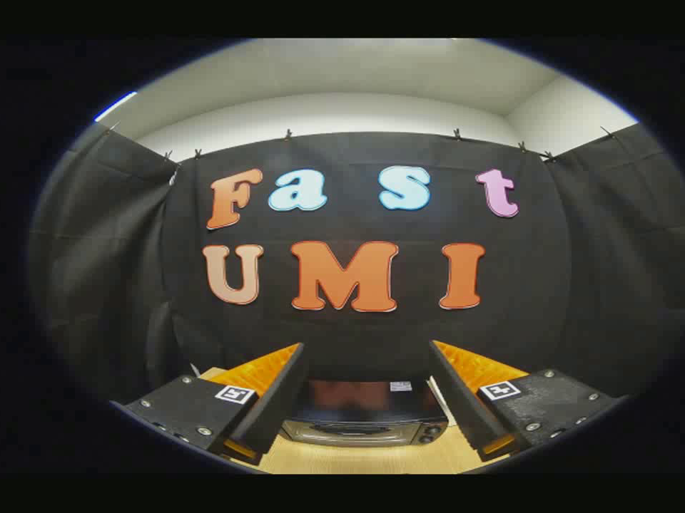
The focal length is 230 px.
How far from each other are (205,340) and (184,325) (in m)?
0.146

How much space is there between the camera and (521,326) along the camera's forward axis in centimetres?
73.4

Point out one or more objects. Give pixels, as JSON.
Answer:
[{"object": "pale wooden table", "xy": [361, 459]}]

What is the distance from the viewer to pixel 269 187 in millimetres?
897

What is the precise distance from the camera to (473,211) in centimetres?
80.4

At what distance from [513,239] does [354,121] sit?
53.98 inches

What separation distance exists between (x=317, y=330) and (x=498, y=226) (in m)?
0.857

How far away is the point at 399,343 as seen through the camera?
0.787m

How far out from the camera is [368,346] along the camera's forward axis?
31.45 inches

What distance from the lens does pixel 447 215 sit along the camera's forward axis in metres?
0.812

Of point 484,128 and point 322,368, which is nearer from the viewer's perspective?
point 322,368

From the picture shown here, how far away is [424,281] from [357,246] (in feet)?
0.910

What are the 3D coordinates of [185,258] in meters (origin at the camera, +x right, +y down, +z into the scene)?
(-0.743, 0.004, 0.918)

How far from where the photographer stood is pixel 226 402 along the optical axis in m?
0.067

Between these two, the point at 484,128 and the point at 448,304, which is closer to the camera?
the point at 448,304

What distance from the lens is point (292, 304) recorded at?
2.762ft

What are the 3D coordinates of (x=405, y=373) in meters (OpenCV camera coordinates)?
(0.234, 0.520, 0.772)

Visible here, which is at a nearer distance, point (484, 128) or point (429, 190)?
point (429, 190)
